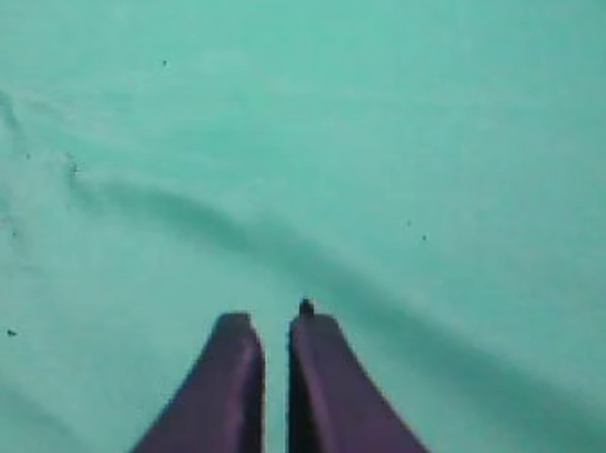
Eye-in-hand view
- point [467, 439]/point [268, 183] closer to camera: Point [467, 439].
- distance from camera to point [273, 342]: 29.4 centimeters.
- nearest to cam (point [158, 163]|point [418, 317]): Point [418, 317].
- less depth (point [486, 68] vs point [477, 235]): Point [477, 235].
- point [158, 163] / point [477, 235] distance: 12.8 centimeters.
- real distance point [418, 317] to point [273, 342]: 5.0 centimeters.
